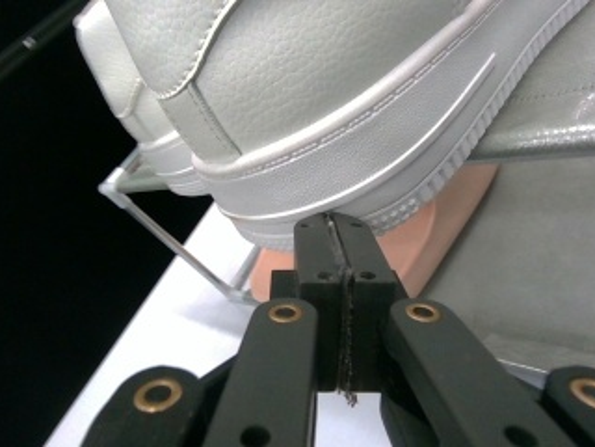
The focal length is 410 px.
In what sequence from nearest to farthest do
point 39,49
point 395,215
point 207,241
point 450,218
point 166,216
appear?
1. point 395,215
2. point 450,218
3. point 207,241
4. point 39,49
5. point 166,216

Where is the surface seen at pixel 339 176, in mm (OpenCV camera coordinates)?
(11, -12, 106)

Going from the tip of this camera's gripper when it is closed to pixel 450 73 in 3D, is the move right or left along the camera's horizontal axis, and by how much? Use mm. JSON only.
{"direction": "right", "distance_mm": 28}

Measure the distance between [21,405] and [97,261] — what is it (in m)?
0.415

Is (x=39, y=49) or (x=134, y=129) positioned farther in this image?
(x=39, y=49)

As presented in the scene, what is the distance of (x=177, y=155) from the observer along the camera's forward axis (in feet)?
0.628

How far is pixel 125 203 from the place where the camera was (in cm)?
37.8

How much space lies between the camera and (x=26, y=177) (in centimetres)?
102.2

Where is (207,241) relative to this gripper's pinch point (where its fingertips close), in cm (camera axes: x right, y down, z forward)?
(-14.0, 2.0, 48.3)

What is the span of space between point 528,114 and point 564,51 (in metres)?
0.023

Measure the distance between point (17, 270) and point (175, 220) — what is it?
1.482 feet

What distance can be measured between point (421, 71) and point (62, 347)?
4.234 feet

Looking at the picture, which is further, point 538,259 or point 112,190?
point 112,190

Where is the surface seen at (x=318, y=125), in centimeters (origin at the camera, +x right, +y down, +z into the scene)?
(0.5, -2.3, 9.6)

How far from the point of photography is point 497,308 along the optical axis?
0.287 metres

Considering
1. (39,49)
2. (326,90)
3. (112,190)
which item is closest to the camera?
(326,90)

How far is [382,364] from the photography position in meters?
0.079

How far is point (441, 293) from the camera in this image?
1.048ft

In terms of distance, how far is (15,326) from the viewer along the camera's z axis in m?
1.035

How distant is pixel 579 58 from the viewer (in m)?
0.127

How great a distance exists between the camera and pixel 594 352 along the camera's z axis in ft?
0.779

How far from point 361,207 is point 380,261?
0.035 metres

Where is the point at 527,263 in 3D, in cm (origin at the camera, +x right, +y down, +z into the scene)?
(16.7, 2.9, 29.5)

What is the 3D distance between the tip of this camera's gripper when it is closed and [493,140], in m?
0.059

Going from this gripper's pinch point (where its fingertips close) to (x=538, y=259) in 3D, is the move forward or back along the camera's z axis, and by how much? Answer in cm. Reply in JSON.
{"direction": "forward", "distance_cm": 17.9}

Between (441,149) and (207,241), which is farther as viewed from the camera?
(207,241)

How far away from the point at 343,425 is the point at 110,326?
109.6 cm
